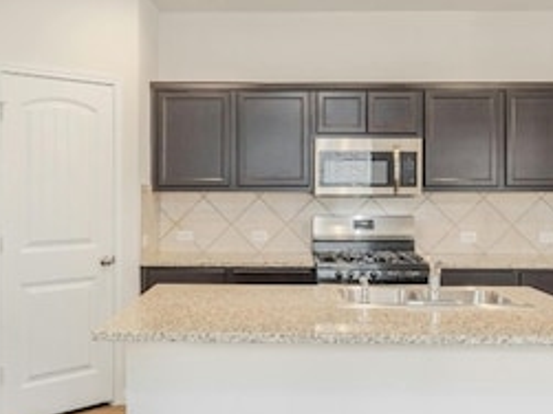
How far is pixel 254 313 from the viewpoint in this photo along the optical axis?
298 centimetres

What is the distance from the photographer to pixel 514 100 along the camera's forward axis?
17.6 ft

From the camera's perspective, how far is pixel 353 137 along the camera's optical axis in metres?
5.34

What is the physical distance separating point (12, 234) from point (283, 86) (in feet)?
7.05

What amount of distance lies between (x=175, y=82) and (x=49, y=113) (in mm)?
1170

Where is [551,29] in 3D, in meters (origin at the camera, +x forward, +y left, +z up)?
(5.69, -2.09, 1.35)

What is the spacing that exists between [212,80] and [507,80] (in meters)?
2.24

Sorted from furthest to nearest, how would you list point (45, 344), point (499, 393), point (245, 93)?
1. point (245, 93)
2. point (45, 344)
3. point (499, 393)

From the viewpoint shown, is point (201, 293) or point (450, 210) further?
point (450, 210)

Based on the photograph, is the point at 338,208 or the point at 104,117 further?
the point at 338,208

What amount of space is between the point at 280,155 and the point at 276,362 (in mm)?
2642

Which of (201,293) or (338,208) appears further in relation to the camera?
(338,208)

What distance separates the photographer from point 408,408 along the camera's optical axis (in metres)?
2.88

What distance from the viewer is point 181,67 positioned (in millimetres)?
5709

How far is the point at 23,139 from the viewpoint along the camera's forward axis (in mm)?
4311

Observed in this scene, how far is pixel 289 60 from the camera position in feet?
18.7

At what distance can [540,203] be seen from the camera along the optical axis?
18.6 feet

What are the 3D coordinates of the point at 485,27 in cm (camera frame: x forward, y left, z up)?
(570, -160, 137)

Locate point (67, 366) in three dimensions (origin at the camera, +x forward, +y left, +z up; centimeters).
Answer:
(455, 128, -98)

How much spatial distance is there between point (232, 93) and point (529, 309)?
9.42 ft

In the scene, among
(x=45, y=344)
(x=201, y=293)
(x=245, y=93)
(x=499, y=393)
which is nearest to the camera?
(x=499, y=393)

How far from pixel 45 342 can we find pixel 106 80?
1673 millimetres

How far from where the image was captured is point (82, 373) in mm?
4640
